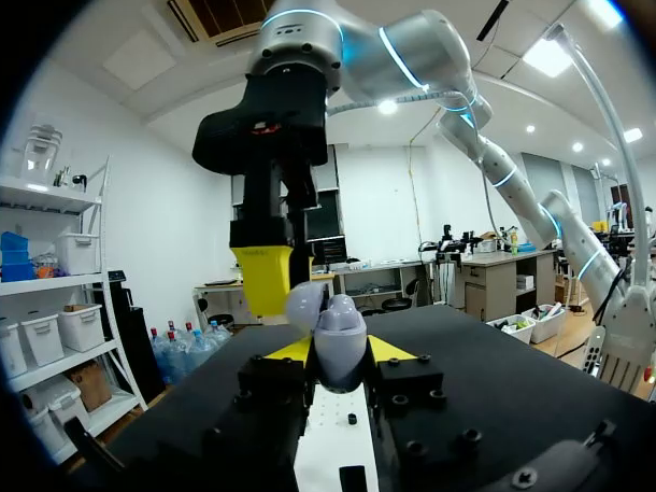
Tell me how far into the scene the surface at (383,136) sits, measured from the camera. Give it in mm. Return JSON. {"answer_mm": 2789}
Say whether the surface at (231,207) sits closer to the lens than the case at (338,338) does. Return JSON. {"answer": false}
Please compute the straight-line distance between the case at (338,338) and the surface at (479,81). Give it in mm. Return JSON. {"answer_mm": 2574}
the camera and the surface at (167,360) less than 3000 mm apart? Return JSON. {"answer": true}
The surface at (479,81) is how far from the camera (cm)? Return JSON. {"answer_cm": 139.8}
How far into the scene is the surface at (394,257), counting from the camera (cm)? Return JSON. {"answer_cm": 294.2}
